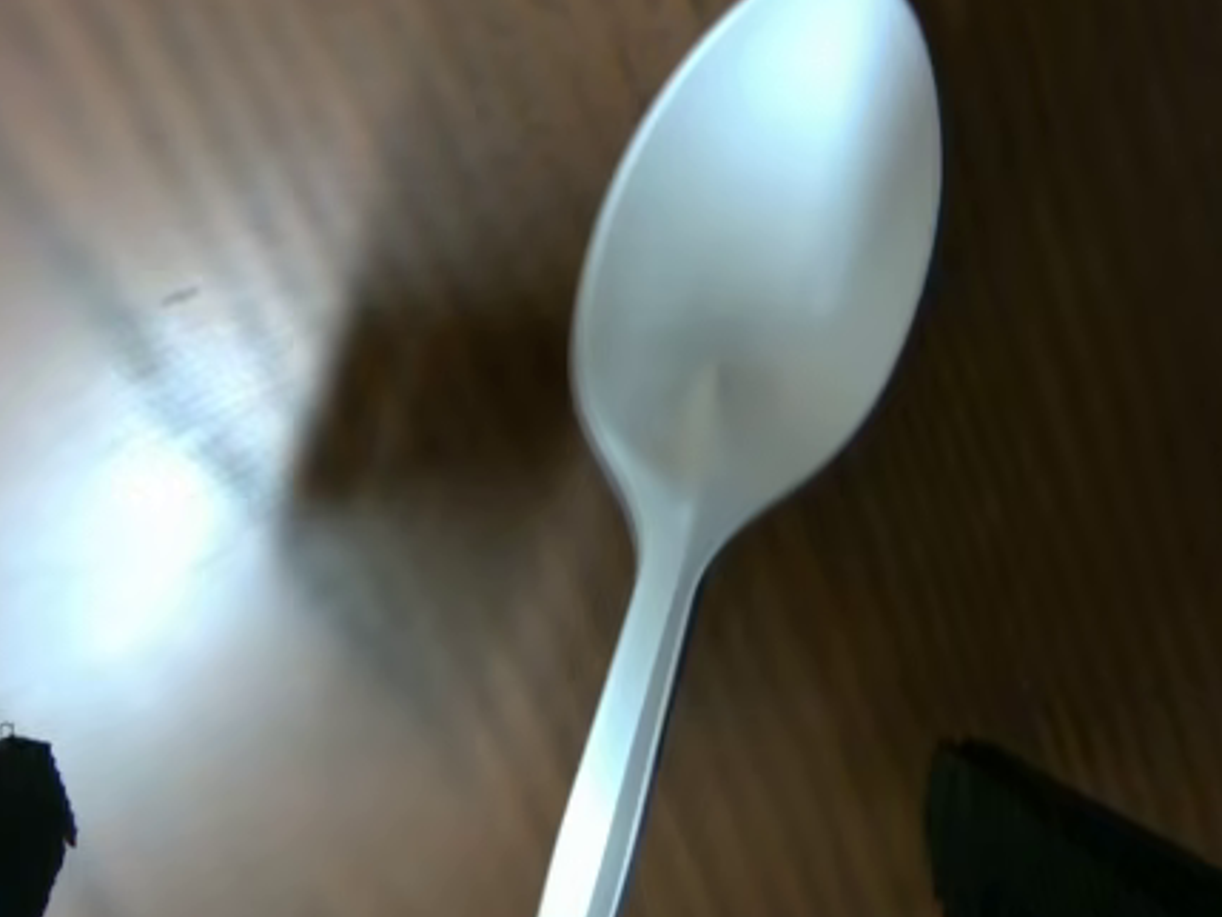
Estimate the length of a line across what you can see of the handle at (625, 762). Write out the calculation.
Physical size ≈ 1.1 cm
Endpoints: (585, 752), (654, 770)
Apparent size = √((654 − 585)² + (770 − 752)²) = 71 px
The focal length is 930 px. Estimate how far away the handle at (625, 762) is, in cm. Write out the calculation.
Depth = focal length × physical size ÷ apparent size = 930 × 1.1 ÷ 71 = 14.4 cm
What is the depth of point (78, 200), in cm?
11.5
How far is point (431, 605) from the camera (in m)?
0.130
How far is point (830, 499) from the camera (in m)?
0.122
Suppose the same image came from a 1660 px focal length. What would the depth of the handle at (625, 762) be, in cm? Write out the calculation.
Depth = focal length × physical size ÷ apparent size = 1660 × 1.1 ÷ 71 = 25.7 cm
